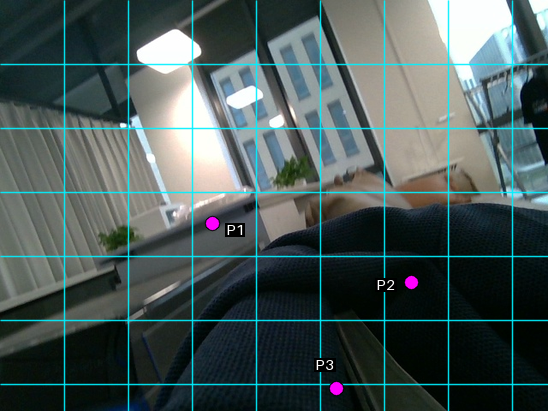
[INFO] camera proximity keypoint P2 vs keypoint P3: keypoint P3
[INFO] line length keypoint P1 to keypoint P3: 852mm
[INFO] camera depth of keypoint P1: 896mm
